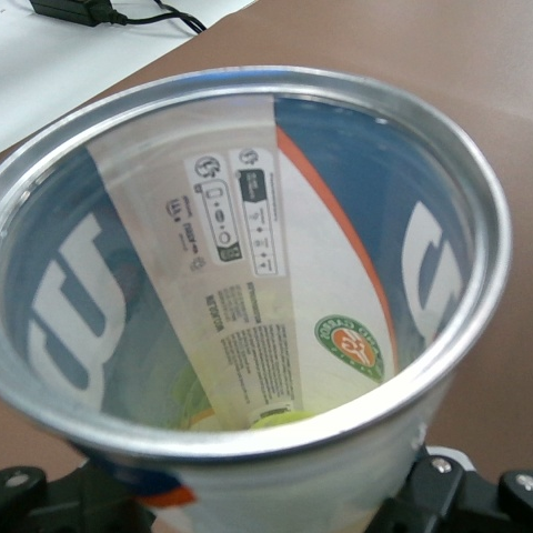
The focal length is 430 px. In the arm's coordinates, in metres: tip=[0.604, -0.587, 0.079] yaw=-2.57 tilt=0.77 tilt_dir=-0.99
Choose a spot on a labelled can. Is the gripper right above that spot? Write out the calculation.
Labelled can: at (231, 278)
Where the gripper would land: (295, 481)
Offset right in the image ≈ -0.021 m
Offset up in the image ≈ 0.052 m
Image right, in the arm's axes = (cos(yaw), sin(yaw)) = (cos(-2.57), sin(-2.57)) = (-0.841, -0.541)
Image up, in the arm's axes = (-sin(yaw), cos(yaw)) = (0.541, -0.841)
Move = offset right × image right + offset up × image up = -0.021 × (-0.841, -0.541) + 0.052 × (0.541, -0.841) = (0.046, -0.032) m
New position = tip + move = (0.604, -0.587) + (0.046, -0.032) = (0.650, -0.619) m
Distance to move = √(0.046² + (-0.032)²) = 0.056 m
Lined up (within 0.02 m)? 0.056 ≥ 0.02, so no
